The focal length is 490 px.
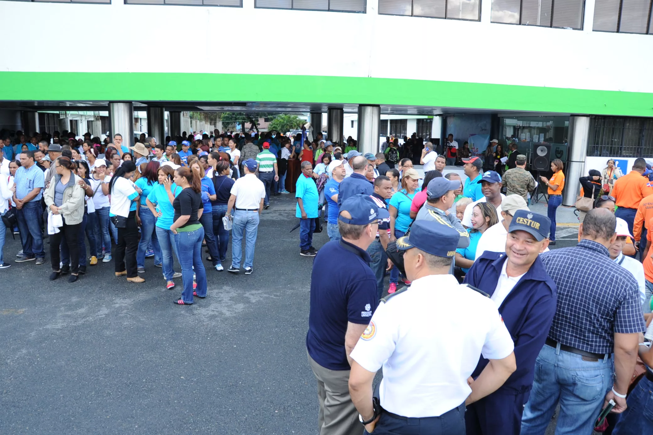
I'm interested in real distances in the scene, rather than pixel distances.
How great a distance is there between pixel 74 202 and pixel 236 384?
4469 mm

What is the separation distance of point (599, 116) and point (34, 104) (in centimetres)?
1899

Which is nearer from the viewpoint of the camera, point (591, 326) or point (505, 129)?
point (591, 326)

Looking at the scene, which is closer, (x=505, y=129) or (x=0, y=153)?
(x=0, y=153)

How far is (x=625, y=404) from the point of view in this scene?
10.7ft

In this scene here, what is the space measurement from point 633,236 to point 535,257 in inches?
234

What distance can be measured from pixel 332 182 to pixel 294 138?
11.0 metres

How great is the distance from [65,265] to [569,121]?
1546cm

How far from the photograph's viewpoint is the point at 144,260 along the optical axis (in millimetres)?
8328

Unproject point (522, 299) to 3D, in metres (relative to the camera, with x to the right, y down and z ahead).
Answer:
(1.17, 0.49, 2.94)

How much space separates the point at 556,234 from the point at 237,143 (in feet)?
35.1

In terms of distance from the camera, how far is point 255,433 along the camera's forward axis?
163 inches

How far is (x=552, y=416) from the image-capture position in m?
3.57

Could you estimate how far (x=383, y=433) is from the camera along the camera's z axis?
254cm

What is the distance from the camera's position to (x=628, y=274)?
10.1 feet

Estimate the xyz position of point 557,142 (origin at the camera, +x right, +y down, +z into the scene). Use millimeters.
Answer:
(9479, -3074, 20156)

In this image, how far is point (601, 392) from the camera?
3.18 metres

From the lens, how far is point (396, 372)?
2.40 meters

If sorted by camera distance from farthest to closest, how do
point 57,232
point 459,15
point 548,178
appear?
point 548,178, point 459,15, point 57,232

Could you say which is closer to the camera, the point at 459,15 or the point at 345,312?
the point at 345,312

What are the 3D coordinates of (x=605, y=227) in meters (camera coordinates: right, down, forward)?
(1.85, 0.06, 3.25)

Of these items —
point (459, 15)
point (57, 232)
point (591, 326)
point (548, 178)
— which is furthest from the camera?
point (548, 178)

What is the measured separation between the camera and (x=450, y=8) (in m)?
14.5
